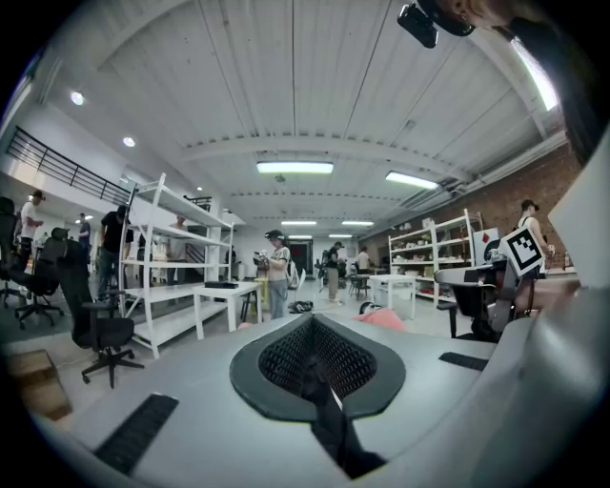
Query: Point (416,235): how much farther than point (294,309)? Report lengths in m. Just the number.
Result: 0.78
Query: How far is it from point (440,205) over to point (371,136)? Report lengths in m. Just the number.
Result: 3.22
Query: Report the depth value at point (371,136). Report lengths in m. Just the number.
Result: 1.80
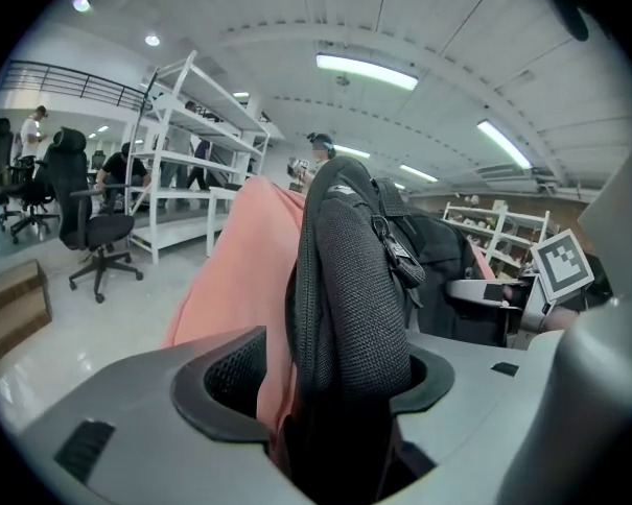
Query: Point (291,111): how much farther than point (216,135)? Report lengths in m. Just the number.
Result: 1.48
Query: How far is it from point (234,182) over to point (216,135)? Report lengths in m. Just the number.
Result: 1.23
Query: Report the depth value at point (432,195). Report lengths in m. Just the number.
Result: 4.75
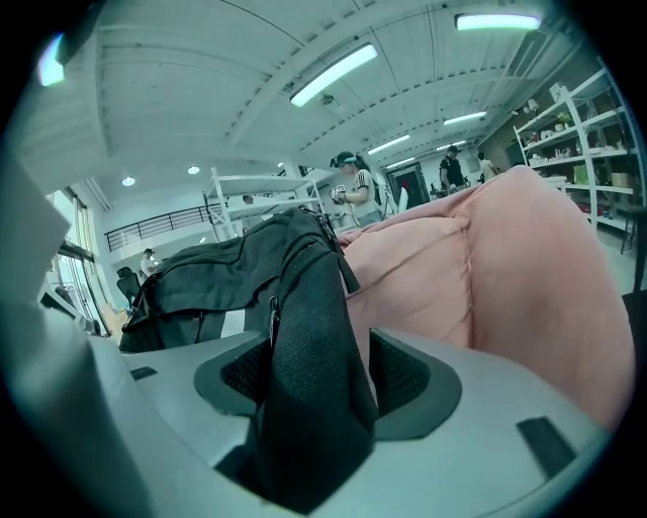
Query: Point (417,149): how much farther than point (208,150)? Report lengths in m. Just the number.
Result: 2.69
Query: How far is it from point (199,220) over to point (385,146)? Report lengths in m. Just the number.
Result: 8.34
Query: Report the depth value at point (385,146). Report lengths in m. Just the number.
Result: 3.48
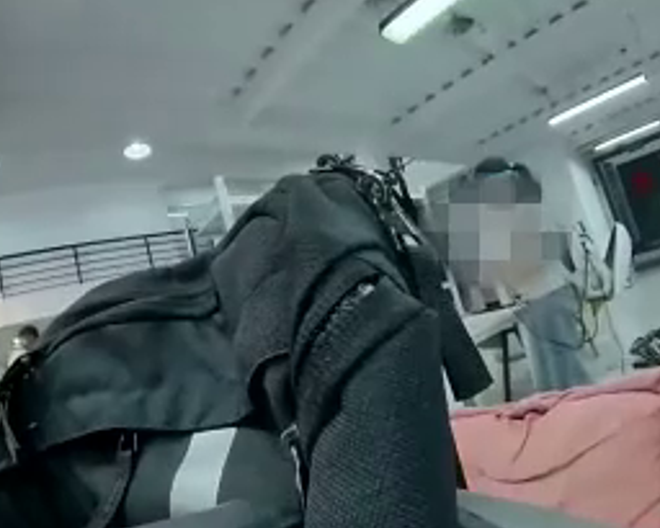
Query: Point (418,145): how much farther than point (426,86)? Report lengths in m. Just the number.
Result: 1.37
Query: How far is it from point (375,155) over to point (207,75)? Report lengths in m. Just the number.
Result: 2.08
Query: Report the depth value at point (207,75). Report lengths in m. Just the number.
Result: 2.70
